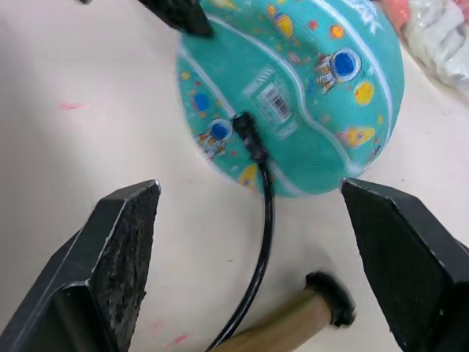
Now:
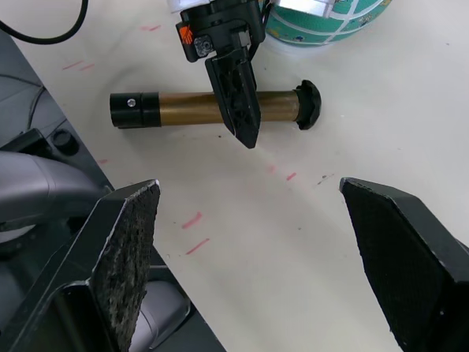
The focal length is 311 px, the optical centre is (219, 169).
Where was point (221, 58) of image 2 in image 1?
moved
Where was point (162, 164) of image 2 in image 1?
[11, 294]
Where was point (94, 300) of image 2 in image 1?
on the gripper
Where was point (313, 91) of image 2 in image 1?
moved
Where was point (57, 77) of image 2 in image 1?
out of view
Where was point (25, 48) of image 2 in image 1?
out of view
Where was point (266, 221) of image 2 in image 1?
out of view
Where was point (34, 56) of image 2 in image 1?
out of view
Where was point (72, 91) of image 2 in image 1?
out of view
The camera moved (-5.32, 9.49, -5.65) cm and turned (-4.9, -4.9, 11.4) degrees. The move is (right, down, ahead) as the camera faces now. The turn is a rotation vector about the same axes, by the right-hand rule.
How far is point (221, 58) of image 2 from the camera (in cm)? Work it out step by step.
Same point in image 1: it moved, so can't triangulate
Depth by eye ≈ 21.4 cm
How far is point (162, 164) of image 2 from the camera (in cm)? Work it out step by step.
Same point in image 1: (11, 294)
Lens distortion: small
With the camera's turn undone = (11, 294) rotated by (4.9, 4.9, -11.4) degrees = (77, 292)
Parallax in y = 292 − 164 = 128 px
Pixels from centre = 292 − 169 = 123 px
Depth = (focal length × move down − pixels from centre × move ahead) ÷ parallax = (311 × 9.49 − 123 × (-5.65)) ÷ 128 = (2951.39 − (-694.95)) ÷ 128 = 3646.34 ÷ 128 = 28.5 cm
